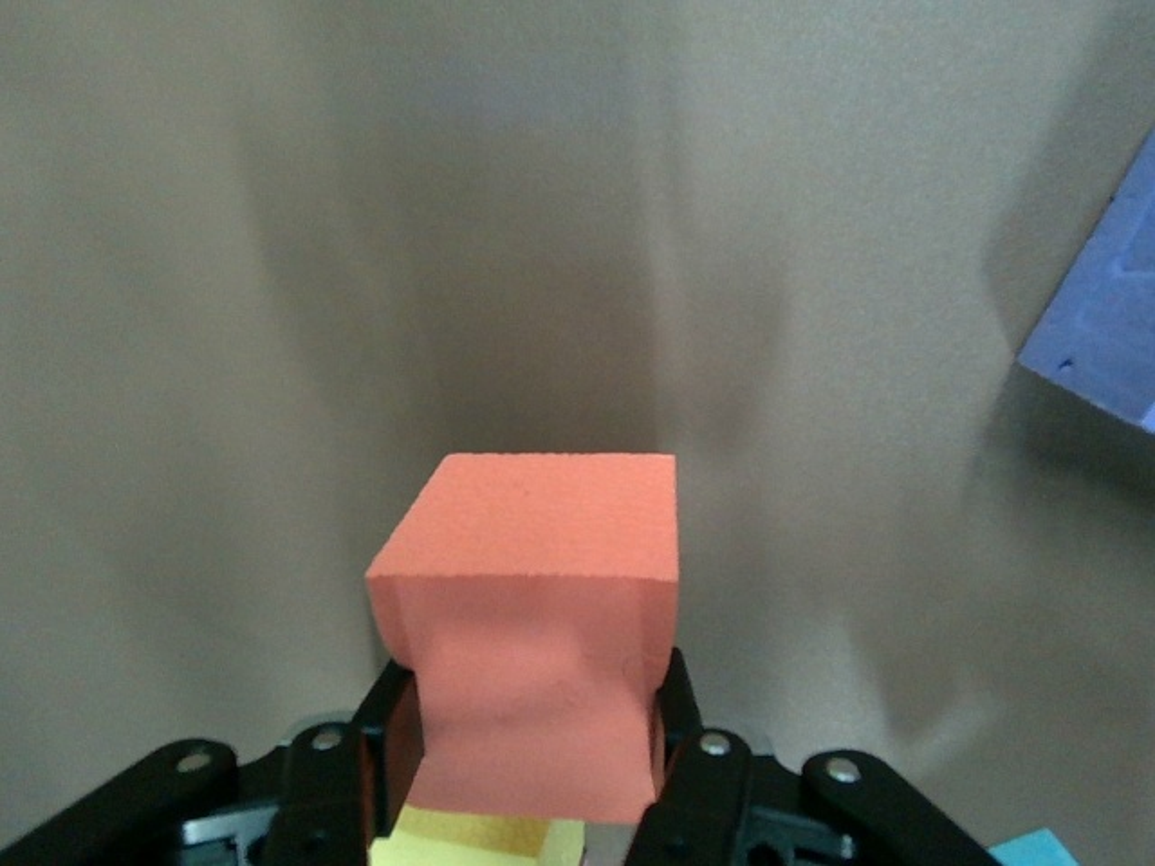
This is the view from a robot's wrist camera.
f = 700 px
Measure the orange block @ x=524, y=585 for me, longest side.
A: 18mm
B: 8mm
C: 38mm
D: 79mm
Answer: D
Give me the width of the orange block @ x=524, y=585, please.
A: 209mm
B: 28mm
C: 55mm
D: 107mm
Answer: C
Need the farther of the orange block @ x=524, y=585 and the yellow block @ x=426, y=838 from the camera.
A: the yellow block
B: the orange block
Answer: A
